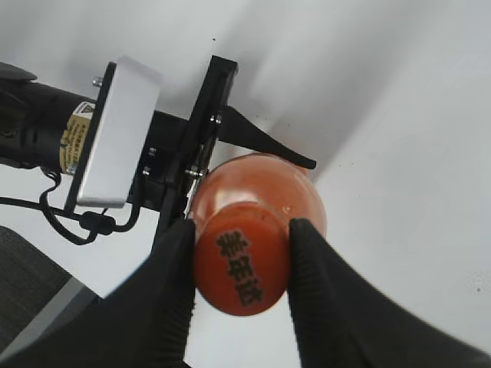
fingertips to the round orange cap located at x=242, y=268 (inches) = 0.6
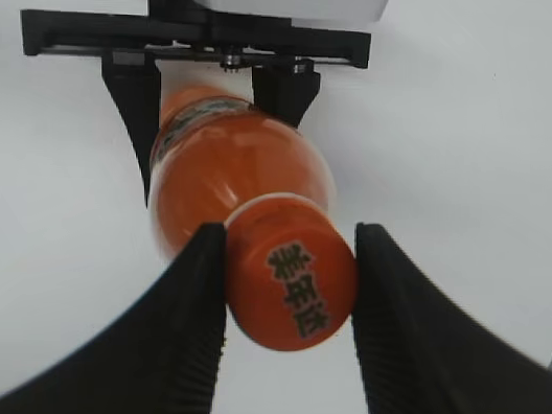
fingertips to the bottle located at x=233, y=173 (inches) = 1.3
